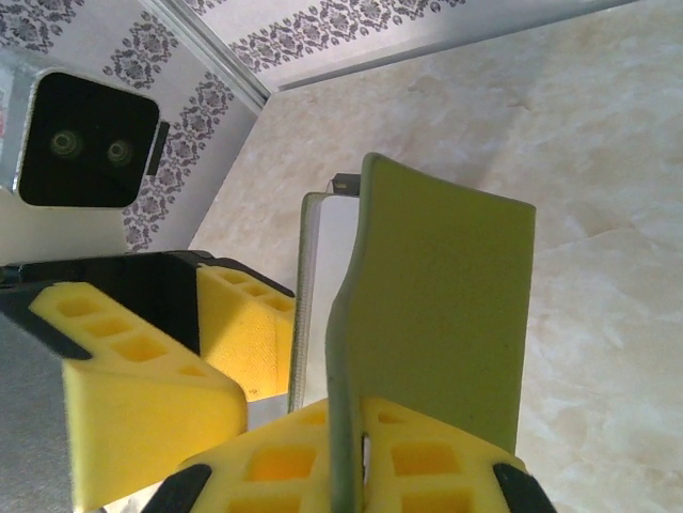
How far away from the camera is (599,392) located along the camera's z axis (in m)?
0.282

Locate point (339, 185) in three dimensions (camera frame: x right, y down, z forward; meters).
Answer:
(-0.002, -0.079, 0.439)

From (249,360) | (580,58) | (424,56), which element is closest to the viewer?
(249,360)

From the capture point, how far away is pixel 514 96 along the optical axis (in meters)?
0.445

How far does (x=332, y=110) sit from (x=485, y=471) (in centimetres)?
64.7

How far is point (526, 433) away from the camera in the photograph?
29.6 centimetres

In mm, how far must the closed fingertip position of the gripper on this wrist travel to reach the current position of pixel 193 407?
35

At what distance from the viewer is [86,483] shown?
0.090 metres

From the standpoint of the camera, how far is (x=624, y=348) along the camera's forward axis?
28.4 centimetres

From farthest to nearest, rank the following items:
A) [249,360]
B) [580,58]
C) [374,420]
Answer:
[580,58] > [249,360] > [374,420]

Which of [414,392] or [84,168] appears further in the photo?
[84,168]

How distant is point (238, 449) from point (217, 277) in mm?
97

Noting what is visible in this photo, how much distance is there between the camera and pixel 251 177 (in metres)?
0.705

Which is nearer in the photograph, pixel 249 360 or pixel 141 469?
pixel 141 469

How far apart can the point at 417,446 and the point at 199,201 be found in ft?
2.604

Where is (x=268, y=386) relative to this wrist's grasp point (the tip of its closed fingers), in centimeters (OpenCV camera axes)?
(-2.6, 0.9, 5.4)

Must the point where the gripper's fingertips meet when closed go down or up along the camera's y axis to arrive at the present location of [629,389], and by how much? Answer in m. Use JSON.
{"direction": "down", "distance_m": 0.049}

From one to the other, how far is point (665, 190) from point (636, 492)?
0.214m

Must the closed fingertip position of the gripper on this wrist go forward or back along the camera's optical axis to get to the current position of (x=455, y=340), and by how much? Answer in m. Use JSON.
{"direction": "forward", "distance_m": 0.032}

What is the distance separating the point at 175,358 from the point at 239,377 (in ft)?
0.176

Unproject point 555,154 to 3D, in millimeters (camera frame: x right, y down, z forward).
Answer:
(197, -98, 384)

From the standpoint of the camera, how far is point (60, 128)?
0.417 ft

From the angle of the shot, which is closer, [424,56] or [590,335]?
[590,335]

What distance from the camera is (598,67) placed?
0.400 meters

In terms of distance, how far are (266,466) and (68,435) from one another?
5.1cm

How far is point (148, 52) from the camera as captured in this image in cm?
70.4

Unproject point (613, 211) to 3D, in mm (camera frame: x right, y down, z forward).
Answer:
(216, -40, 331)
